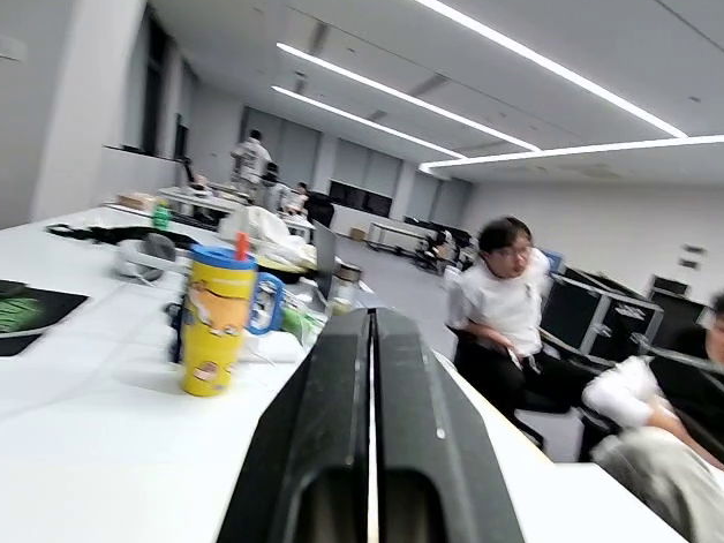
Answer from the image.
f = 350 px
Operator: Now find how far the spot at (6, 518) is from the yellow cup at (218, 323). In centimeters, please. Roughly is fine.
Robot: 26 cm.
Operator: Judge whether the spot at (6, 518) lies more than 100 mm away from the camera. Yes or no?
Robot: Yes.
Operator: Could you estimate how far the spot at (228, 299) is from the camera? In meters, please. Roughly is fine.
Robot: 0.46 m.
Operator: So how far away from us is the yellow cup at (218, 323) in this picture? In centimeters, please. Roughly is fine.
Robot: 47 cm.
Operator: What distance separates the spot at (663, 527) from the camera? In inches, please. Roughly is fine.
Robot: 17 in.
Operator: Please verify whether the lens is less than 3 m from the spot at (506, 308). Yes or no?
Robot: Yes.
